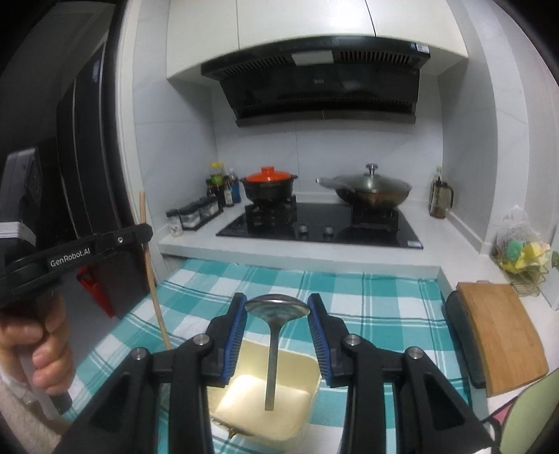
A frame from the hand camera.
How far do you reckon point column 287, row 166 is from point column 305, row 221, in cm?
40.9 centimetres
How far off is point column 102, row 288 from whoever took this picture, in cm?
128.2 centimetres
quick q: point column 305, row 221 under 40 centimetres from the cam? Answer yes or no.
no
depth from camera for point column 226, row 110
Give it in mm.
1026 millimetres
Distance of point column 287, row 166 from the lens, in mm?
1087 millimetres
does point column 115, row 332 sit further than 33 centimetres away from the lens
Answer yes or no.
yes
